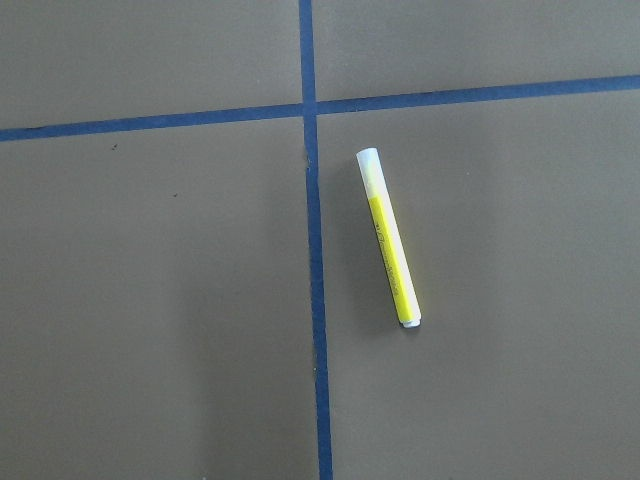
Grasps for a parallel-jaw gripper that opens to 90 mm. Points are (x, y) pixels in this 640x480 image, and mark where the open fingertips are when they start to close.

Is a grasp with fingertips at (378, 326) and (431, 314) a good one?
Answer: No

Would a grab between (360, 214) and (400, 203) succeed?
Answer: Yes

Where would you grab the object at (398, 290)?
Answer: [[363, 244], [412, 231]]

